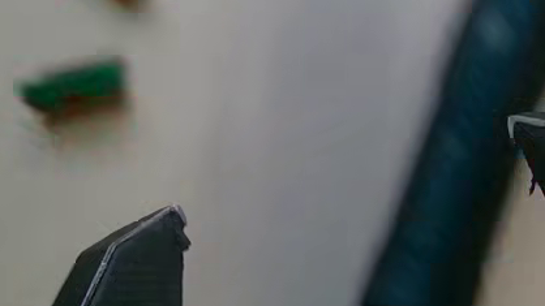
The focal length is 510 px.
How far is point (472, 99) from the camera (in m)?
0.158
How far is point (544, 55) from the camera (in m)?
0.157
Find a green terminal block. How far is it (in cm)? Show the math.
Position in the image: (94, 83)
Opposite edges: (23, 101), (124, 77)
Apparent size = √((124 - 23)² + (101 - 77)²) = 104 px
Actual size ≈ 4.5 cm
Distance from the camera = focal length · actual size / apparent size = 510 · 4.5 / 104 = 22.1 cm
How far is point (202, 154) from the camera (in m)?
0.201
